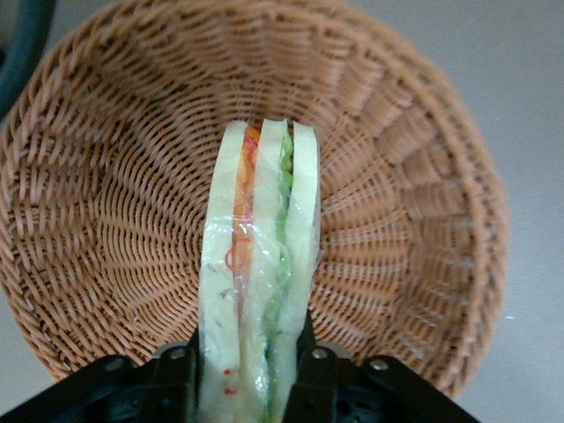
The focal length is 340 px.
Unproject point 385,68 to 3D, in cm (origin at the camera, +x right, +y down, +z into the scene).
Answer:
(4.7, -6.9, 15.8)

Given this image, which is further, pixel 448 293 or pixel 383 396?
pixel 448 293

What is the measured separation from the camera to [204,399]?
122 millimetres

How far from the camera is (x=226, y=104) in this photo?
211 millimetres

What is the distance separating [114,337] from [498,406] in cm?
28.6

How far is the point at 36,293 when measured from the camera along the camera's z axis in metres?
0.221

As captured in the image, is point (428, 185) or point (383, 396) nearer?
point (383, 396)

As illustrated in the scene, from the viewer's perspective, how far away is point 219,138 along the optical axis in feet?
0.705

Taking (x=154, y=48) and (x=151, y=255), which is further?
(x=151, y=255)

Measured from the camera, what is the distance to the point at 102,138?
0.221 meters

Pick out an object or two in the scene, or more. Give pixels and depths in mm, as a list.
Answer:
- reddish-brown wicker basket [414,229]: 210 mm

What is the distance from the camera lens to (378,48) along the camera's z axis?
15.4 cm

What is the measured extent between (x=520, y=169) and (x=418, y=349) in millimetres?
128

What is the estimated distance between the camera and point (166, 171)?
0.224m

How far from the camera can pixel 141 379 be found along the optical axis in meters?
0.110

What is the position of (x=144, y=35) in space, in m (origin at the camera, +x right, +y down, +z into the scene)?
(-0.072, -0.092, 0.174)

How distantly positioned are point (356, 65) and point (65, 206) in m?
0.202

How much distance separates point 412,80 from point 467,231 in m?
0.079
